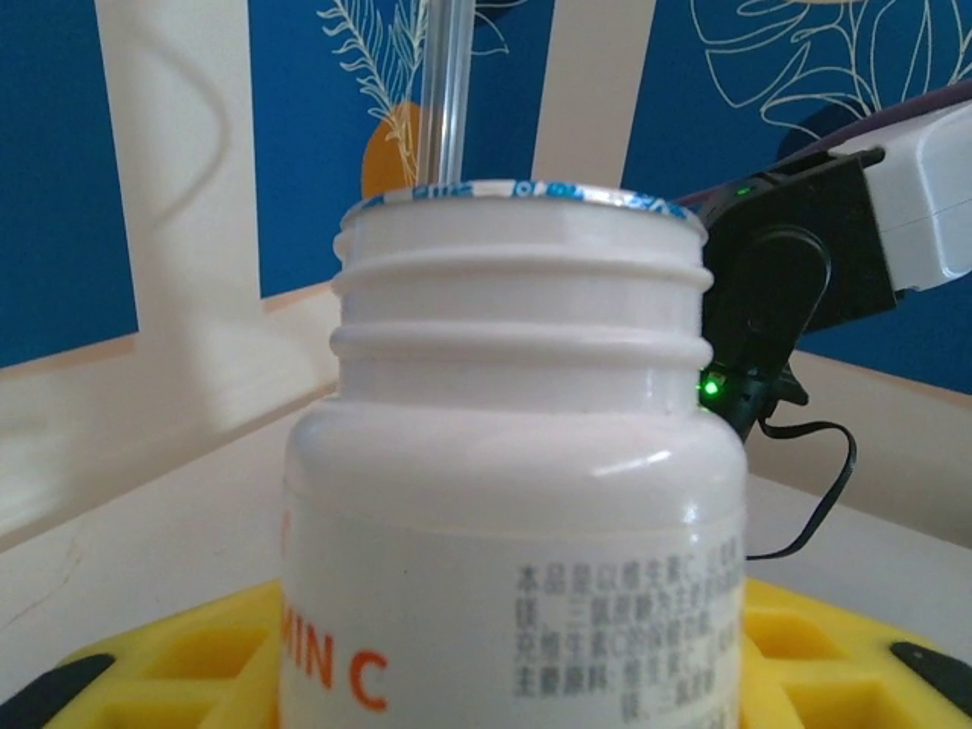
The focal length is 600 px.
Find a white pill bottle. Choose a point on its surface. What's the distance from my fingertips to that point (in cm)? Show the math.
Where the fingertips would meet: at (496, 585), depth ≈ 9.4 cm
White pill bottle: at (514, 512), depth ≈ 4.5 cm
Forward = object depth − fingertip depth = 4.5 − 9.4 = -4.9 cm
Right of the fingertips ≈ 0.0 cm
Down from the fingertips ≈ -2.4 cm
Total distance = √(forward² + right² + down²) = √((-4.9)² + 0.0² + (-2.4)²) = 5.5 cm
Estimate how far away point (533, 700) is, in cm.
4.5
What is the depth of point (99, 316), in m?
0.453
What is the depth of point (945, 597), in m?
0.483
